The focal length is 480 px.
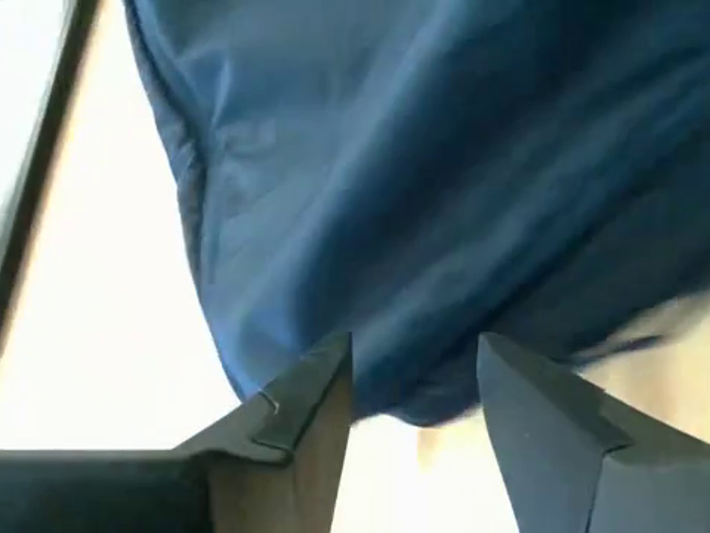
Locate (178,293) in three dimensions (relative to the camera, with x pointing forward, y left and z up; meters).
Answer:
(0.322, 0.117, -0.018)

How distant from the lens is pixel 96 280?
0.359 m

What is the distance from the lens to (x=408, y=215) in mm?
179

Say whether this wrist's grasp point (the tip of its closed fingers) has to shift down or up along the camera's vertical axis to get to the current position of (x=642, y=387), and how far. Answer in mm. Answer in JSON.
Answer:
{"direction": "down", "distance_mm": 34}

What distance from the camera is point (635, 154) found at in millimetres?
160

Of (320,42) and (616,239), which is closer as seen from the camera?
(616,239)

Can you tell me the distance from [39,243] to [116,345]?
13.2cm

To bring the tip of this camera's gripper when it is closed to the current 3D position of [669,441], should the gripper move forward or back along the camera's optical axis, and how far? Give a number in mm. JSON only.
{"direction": "back", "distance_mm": 49}

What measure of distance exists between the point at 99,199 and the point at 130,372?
0.141m

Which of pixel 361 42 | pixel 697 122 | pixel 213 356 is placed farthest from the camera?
pixel 213 356

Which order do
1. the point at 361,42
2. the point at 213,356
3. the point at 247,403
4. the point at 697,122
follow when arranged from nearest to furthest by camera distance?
the point at 247,403 → the point at 697,122 → the point at 361,42 → the point at 213,356

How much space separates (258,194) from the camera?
23.5cm

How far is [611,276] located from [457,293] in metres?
0.061

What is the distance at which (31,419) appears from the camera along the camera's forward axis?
36.1 cm

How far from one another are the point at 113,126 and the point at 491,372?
392 millimetres

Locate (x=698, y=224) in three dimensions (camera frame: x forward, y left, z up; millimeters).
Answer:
(175, -130, 16)

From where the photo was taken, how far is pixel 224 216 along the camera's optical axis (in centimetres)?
24.3

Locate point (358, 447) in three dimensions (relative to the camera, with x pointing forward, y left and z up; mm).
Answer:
(257, -2, -98)

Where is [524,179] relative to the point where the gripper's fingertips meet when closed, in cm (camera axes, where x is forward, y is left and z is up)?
(6.0, -4.6, 5.1)

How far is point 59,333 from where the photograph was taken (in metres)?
0.364

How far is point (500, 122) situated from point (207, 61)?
0.540 feet

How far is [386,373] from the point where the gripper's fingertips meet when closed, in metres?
0.067

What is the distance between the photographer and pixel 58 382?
0.356 metres

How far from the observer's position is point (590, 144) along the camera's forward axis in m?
0.162

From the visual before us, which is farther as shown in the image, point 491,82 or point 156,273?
point 156,273

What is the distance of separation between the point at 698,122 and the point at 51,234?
1.421 feet

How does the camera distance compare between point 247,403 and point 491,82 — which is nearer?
point 247,403
